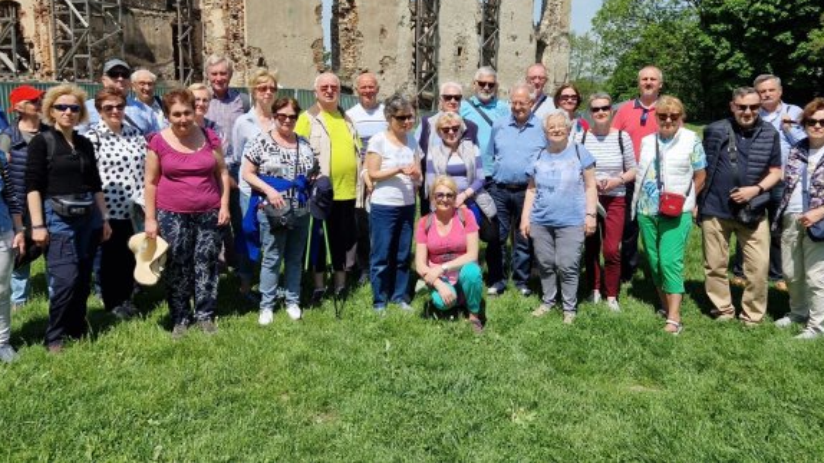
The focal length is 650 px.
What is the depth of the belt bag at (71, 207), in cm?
476.6
